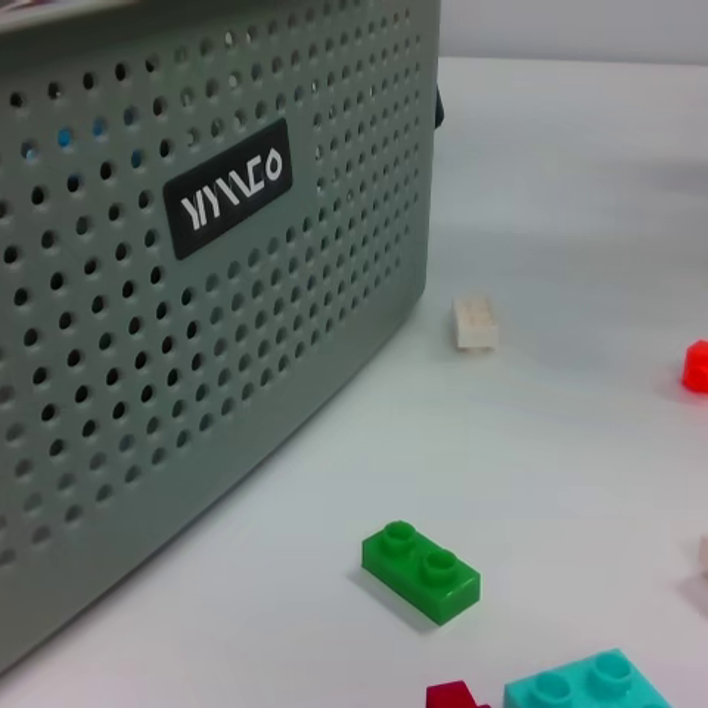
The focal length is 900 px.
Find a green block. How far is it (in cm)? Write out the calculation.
Location: (419, 571)
Opposite edges: (375, 535), (468, 606)
Apparent size = √((468 − 375)² + (606 − 535)²) = 117 px
Physical size ≈ 3.2 cm
Distance from the camera = focal length × physical size / apparent size = 900 × 3.2 / 117 = 24.6 cm
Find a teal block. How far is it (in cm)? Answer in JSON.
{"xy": [604, 679], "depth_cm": 21.0}
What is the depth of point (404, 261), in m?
0.371
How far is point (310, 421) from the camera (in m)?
0.341
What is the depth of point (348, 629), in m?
0.247
